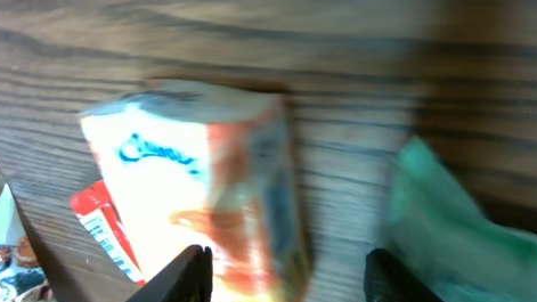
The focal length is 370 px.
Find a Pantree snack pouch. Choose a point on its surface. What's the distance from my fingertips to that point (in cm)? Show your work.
Where the fingertips would meet: pixel (290, 266), depth: about 9.5 cm
Pantree snack pouch: pixel (188, 139), depth: about 8.8 cm
Forward = object depth - fingertip depth = 8.8 - 9.5 = -0.7 cm
Right of the fingertips: about -2.4 cm
Down from the fingertips: about -3.3 cm
Total distance = sqrt(forward^2 + right^2 + down^2) = sqrt((-0.7)^2 + (-2.4)^2 + (-3.3)^2) = 4.1 cm
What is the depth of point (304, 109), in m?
0.10
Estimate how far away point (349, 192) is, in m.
0.11
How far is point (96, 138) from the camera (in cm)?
9.9
